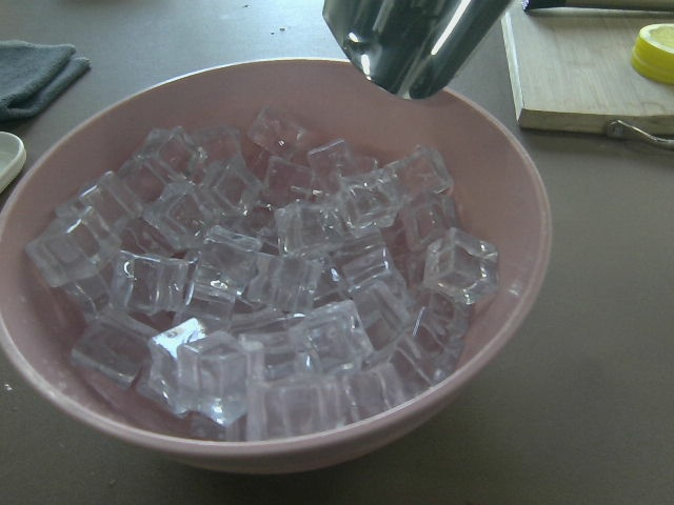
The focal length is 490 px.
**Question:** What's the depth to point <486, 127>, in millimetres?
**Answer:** Approximately 214 mm

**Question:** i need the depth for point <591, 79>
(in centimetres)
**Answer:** Approximately 38.1 cm

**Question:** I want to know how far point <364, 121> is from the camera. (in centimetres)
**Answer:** Approximately 26.3 cm

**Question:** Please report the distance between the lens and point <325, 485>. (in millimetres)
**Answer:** Approximately 205 mm

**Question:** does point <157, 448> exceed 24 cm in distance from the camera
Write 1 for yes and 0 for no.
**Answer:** 0

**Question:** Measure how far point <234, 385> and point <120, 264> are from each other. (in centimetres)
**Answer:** Approximately 7.7 cm

